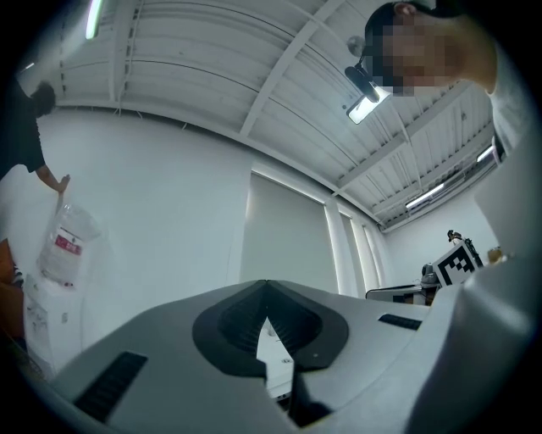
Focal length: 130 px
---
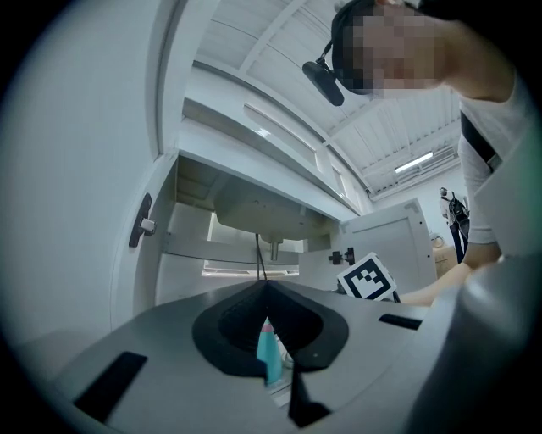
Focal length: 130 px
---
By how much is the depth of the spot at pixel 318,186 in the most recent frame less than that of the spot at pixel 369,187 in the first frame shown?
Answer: 183 centimeters.
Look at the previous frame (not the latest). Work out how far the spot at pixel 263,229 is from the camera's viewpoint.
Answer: Approximately 136 centimeters.
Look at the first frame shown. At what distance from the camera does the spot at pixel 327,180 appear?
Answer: Approximately 194 centimeters.
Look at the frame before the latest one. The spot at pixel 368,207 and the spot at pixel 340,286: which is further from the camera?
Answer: The spot at pixel 368,207.
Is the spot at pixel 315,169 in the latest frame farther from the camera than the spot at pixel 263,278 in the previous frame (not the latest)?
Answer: No.
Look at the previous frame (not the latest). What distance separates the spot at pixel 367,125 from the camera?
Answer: Approximately 125 centimeters.
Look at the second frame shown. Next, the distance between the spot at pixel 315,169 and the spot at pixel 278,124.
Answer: Approximately 184 centimeters.
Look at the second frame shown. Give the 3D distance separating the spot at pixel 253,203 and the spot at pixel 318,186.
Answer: Approximately 23 centimeters.
